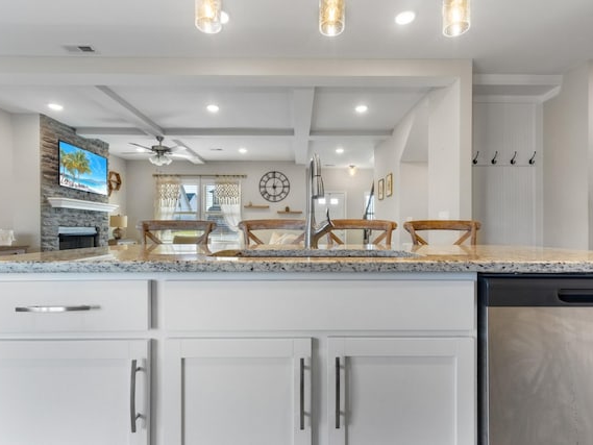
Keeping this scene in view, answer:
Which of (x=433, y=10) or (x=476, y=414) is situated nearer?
(x=476, y=414)

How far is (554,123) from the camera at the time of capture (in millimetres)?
3578

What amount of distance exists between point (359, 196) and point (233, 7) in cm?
624

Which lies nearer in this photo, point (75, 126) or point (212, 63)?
point (212, 63)

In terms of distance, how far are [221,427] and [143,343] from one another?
303 millimetres

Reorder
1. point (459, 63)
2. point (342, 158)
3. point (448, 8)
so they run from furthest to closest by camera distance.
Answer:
1. point (342, 158)
2. point (459, 63)
3. point (448, 8)

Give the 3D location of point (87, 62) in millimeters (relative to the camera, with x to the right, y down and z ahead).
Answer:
(-1901, -1460, 3002)

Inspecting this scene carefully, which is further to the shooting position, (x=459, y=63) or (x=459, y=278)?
(x=459, y=63)

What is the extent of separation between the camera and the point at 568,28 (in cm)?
261

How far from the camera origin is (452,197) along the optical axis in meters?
3.14

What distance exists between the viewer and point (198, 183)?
7.92 metres

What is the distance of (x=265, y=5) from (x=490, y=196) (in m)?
3.25

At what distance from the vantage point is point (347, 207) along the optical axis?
8.18 meters

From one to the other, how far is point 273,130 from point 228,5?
3.06 m

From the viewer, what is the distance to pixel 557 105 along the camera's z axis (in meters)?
3.55

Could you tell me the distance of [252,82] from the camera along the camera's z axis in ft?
10.4

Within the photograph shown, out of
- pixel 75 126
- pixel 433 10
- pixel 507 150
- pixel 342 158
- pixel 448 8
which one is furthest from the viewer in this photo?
pixel 342 158

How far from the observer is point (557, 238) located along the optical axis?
3.57m

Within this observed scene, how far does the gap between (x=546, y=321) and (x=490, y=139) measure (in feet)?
12.2

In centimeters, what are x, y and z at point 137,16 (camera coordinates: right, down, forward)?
(-118, -153, 244)

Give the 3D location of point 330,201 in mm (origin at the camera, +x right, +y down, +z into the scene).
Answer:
(868, -523, 8149)

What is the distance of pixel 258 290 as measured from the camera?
0.88 m

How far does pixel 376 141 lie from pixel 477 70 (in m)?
2.41
